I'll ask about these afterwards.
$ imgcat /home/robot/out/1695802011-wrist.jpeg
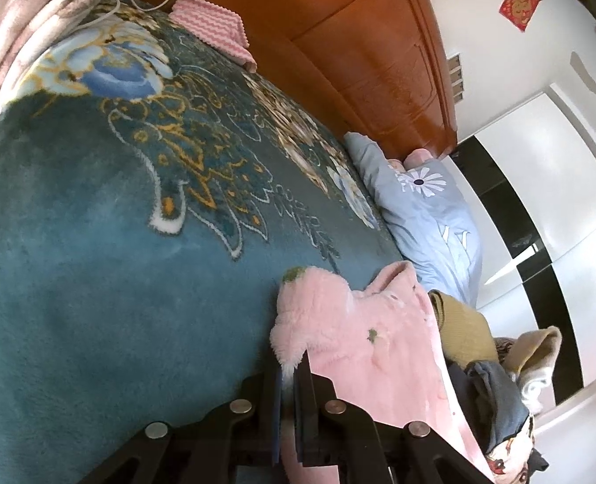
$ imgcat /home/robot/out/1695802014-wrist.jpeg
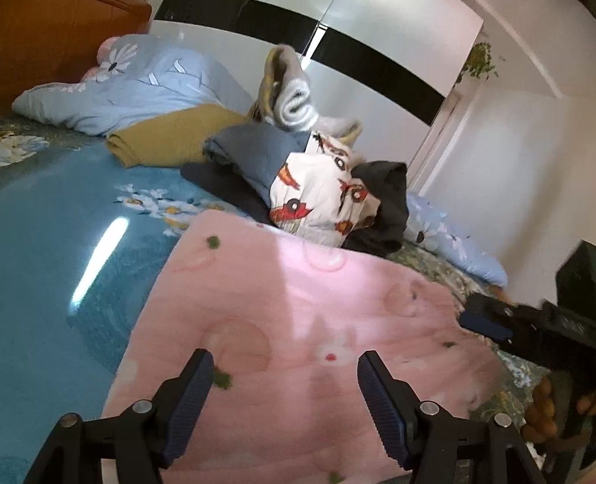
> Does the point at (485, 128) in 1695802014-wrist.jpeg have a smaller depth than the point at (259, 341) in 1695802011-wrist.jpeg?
no
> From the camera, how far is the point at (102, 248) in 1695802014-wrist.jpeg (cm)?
24.3 cm
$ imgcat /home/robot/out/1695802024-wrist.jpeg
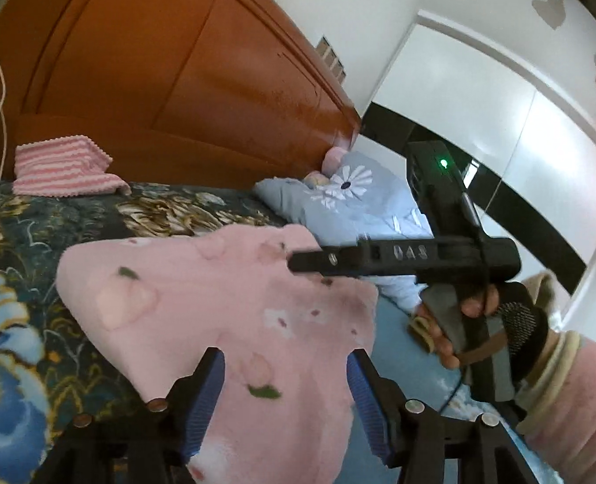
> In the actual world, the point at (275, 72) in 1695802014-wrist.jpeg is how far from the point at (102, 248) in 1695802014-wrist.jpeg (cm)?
44.4 cm
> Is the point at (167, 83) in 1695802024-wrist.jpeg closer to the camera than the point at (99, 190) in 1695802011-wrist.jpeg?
no
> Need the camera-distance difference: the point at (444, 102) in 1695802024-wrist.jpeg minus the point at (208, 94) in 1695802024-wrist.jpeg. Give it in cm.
100.8 cm
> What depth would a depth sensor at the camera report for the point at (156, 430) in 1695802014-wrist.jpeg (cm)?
5.5 cm
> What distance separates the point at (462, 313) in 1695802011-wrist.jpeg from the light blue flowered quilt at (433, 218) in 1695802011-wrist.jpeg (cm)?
50.2 cm
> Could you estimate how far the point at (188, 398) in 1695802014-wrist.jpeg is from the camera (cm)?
7.4 cm
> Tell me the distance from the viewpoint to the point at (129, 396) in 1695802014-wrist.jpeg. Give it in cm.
9.8 cm
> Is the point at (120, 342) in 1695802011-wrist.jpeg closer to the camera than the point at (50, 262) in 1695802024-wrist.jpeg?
yes
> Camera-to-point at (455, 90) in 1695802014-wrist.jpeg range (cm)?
273.6 cm
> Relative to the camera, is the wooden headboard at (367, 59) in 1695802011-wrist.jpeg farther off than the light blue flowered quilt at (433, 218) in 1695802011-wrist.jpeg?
no
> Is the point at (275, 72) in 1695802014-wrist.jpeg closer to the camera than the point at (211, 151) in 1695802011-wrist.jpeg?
no
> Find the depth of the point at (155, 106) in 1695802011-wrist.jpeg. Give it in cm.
14.9 cm
